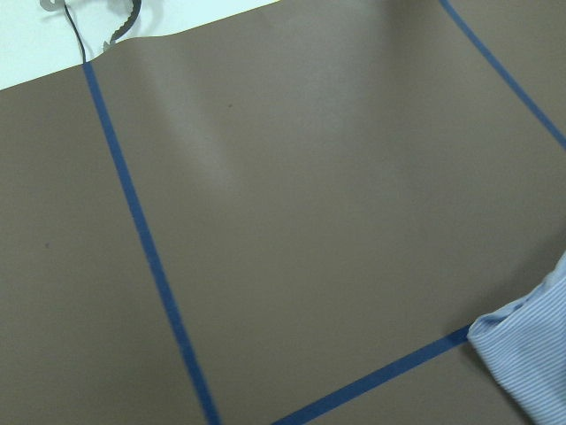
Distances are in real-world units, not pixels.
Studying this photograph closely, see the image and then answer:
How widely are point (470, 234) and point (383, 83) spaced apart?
6.97 inches

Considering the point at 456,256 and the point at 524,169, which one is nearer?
the point at 456,256

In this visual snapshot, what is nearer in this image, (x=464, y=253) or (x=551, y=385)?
(x=551, y=385)

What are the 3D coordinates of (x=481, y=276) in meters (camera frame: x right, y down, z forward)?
(0.165, 0.051, 0.343)

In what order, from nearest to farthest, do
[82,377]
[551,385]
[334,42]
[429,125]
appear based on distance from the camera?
[551,385]
[82,377]
[429,125]
[334,42]

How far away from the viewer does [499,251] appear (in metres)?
0.349

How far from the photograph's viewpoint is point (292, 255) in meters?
0.360

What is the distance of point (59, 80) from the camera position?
45.1cm

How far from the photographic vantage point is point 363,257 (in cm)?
35.7

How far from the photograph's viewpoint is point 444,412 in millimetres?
307

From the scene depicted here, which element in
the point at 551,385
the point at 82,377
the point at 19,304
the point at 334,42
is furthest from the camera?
the point at 334,42

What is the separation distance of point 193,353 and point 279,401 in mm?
78

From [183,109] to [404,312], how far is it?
0.292 m

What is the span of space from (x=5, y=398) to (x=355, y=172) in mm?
351

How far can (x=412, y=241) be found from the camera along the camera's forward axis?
0.359 metres

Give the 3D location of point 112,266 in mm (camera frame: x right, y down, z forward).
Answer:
(-152, 46, 365)

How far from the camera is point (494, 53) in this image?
0.432 metres

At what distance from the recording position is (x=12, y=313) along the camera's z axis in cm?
35.4

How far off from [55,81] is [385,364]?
0.441 metres

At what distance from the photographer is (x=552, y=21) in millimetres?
445

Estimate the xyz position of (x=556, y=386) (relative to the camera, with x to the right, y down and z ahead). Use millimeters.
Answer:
(202, 127, 303)

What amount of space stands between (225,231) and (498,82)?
31.3 cm
